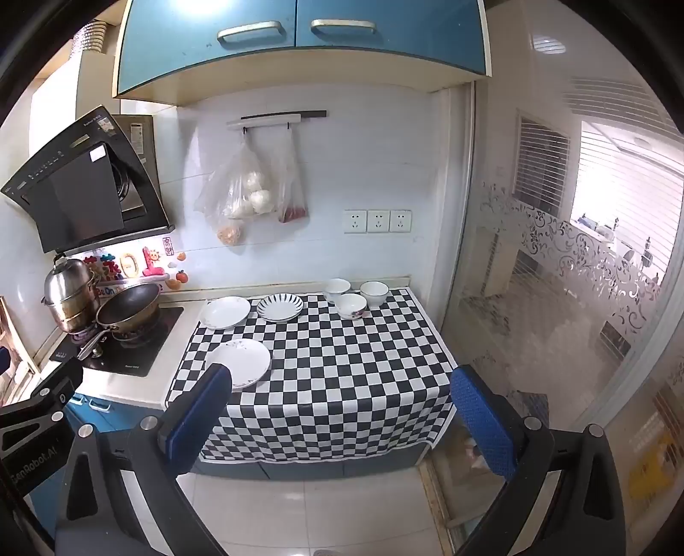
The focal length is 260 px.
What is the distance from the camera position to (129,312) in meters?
0.844

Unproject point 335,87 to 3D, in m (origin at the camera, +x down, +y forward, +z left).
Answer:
(-0.711, 0.717, 0.017)

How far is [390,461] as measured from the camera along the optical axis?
0.986m

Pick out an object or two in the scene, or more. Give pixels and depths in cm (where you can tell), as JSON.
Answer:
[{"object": "checkered cloth", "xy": [342, 372], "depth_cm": 75.6}, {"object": "striped plate", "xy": [280, 307], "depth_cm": 103.8}, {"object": "glass door", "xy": [556, 300]}]

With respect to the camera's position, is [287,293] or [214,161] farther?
[287,293]

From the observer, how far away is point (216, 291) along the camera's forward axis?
3.564ft

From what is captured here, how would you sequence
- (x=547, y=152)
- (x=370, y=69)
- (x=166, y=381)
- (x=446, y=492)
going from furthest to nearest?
(x=446, y=492) → (x=166, y=381) → (x=370, y=69) → (x=547, y=152)

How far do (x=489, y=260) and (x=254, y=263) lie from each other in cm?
88.0

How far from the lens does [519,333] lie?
593 mm

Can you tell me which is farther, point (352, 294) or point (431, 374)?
point (352, 294)

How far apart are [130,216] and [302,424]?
0.981m

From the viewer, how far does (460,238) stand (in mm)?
868

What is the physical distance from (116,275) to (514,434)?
1.494 meters

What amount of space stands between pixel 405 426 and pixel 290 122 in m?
1.070

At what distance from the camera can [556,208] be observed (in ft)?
1.373

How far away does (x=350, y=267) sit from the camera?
1109mm

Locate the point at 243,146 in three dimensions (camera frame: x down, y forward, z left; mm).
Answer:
(-491, 756, 329)

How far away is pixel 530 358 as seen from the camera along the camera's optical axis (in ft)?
1.775
